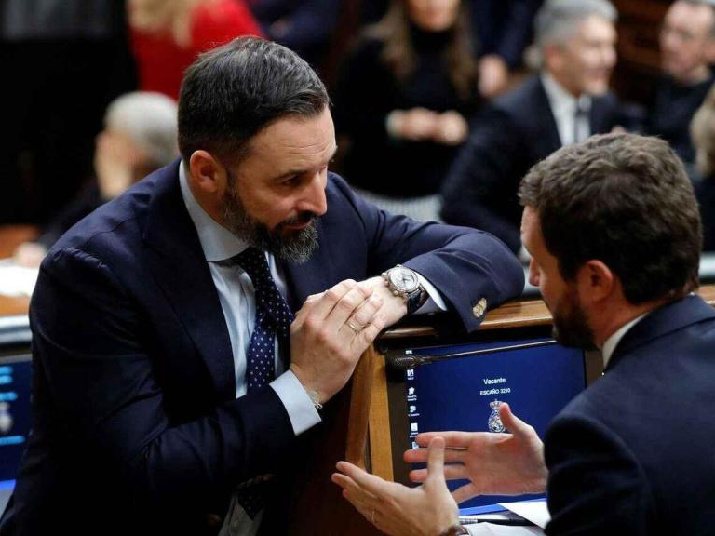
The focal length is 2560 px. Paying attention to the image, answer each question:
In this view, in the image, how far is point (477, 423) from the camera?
161 inches

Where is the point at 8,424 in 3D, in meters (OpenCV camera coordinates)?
(-0.69, 0.31, 5.05)

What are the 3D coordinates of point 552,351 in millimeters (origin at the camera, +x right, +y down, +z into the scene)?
(315, 135, 4133)

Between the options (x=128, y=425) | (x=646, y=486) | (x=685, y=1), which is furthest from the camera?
(x=685, y=1)

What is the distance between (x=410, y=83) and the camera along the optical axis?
33.7 feet

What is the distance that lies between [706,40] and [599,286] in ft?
25.9

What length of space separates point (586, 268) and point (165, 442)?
70cm

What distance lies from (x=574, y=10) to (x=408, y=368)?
536 centimetres

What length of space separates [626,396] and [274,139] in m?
0.87

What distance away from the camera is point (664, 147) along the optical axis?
353 cm

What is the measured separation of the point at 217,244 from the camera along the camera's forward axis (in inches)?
159

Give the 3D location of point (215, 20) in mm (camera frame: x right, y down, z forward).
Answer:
(-542, -943, 9788)

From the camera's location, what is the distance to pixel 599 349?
3943mm

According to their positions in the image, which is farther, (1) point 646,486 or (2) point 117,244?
(2) point 117,244

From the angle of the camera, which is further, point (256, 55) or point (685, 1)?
point (685, 1)

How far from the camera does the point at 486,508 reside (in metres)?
4.09

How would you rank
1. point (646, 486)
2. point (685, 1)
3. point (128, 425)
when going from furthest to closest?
point (685, 1) → point (128, 425) → point (646, 486)

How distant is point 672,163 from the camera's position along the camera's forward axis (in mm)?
3466

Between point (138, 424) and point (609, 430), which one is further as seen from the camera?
point (138, 424)

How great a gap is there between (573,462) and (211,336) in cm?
93

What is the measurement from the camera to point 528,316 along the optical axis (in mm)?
4106

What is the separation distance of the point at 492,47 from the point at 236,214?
8.10m

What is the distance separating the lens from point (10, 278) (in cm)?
823
